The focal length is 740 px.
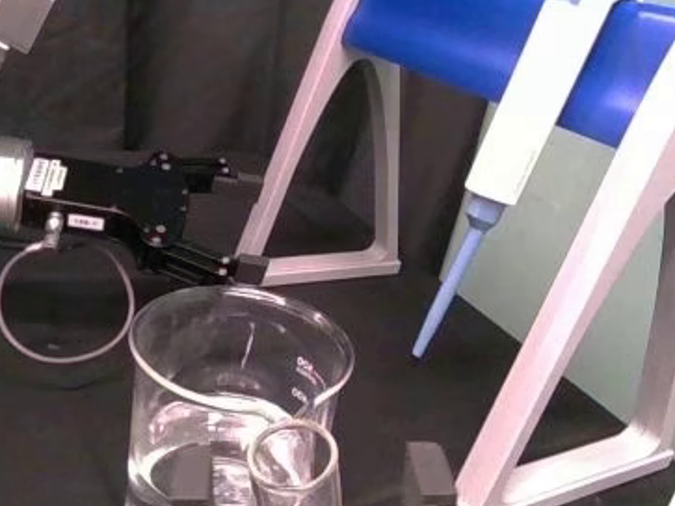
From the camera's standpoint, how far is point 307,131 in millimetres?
575

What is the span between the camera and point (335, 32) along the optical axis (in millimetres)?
550

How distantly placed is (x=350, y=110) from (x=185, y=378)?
0.721 m

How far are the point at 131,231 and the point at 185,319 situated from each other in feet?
0.375

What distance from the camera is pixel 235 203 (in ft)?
2.598

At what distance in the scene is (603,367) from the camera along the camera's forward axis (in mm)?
923

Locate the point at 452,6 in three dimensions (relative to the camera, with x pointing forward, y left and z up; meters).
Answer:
(0.470, -0.072, 0.156)

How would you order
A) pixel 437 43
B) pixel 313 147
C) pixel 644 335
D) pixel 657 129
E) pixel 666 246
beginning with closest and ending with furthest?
pixel 657 129 → pixel 666 246 → pixel 437 43 → pixel 644 335 → pixel 313 147

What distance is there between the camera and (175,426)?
278mm

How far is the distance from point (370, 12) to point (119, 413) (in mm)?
330

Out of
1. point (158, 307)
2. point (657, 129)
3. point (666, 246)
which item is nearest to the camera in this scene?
point (158, 307)

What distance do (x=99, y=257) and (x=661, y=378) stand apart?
0.422 m

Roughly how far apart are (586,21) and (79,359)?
0.334m

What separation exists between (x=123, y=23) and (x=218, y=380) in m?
0.588

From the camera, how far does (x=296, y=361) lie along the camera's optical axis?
348mm

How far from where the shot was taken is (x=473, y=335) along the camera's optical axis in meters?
0.620

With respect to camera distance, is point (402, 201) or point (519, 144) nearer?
point (519, 144)

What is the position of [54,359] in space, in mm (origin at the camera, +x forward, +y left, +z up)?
(422, 168, -64)

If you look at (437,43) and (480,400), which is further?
(480,400)

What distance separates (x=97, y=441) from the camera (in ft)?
1.341

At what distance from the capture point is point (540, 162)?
972 millimetres

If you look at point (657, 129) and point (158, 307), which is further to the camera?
point (657, 129)

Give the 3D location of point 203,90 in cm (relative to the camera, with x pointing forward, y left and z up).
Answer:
(90.4, 16.9, 20.5)
